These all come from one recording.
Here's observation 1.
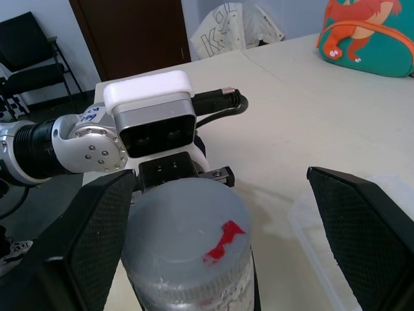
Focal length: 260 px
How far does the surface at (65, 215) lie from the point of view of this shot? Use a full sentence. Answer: The surface at (65, 215) has a depth from the camera of 6.5cm.
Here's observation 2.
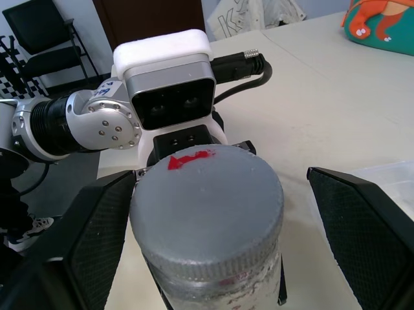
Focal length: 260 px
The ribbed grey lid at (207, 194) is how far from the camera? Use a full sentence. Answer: Seen from the camera, the ribbed grey lid at (207, 194) lies at a depth of 7.9cm.
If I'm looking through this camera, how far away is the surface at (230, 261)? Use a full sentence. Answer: The depth of the surface at (230, 261) is 6.4cm.
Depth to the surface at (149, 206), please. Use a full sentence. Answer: The surface at (149, 206) sits 7.9cm from the camera.
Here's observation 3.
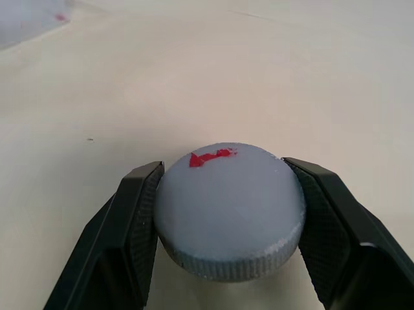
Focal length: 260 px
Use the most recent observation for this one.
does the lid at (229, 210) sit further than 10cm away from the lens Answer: nope
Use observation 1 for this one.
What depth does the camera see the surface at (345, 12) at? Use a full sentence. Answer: The z-distance from the camera to the surface at (345, 12) is 49.9cm.
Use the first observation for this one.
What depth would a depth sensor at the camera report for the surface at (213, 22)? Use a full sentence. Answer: The distance from the camera to the surface at (213, 22) is 139.9cm.
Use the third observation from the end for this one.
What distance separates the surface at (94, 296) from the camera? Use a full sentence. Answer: The range from the camera to the surface at (94, 296) is 6.5cm.
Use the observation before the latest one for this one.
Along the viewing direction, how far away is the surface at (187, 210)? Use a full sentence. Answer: Seen from the camera, the surface at (187, 210) lies at a depth of 7.5cm.
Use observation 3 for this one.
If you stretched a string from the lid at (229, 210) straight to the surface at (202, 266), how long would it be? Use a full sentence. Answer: The segment joining the lid at (229, 210) and the surface at (202, 266) has a length of 1.6cm.
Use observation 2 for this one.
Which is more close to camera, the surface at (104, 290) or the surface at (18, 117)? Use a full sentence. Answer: The nearer to the camera, of the surface at (104, 290) and the surface at (18, 117), is the surface at (104, 290).
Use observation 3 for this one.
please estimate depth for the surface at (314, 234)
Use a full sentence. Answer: The surface at (314, 234) sits 7.0cm from the camera.
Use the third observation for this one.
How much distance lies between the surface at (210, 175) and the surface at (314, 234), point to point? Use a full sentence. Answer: The estimated distance from the surface at (314, 234) to the surface at (210, 175) is 3.4cm.
